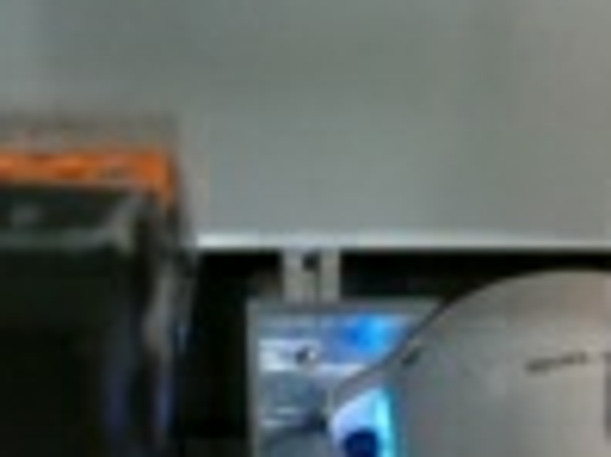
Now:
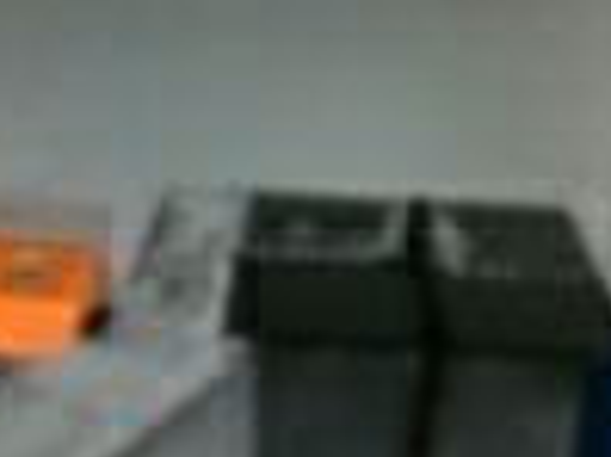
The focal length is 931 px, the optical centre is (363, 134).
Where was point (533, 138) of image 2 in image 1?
[503, 12]
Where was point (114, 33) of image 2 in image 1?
out of view
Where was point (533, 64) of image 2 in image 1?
out of view
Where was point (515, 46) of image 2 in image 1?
out of view
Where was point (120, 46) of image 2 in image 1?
out of view
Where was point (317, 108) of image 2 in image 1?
[329, 7]
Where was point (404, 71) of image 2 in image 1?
out of view
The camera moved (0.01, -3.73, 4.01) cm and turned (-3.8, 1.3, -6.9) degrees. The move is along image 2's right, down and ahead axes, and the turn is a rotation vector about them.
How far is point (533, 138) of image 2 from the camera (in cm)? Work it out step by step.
Match in image 1: (503, 12)
Lens distortion: small
With the camera's turn undone = (503, 12) rotated by (3.8, -1.3, 6.9) degrees = (500, -34)
Shift in y = -34 - 138 = -172 px
Pixels from centre = -34 - 134 = -168 px
Depth = (focal length · move down - pixels from centre · move ahead) / shift = (931 · (-3.73) - (-168) · 4.01) / (-172) = (-3472.63 - (-673.68)) / (-172) = -2798.95 / (-172) = 16.3 cm
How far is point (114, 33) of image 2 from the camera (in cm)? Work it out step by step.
Match in image 1: out of view, so can't triangulate
Estimated depth ≈ 15.3 cm
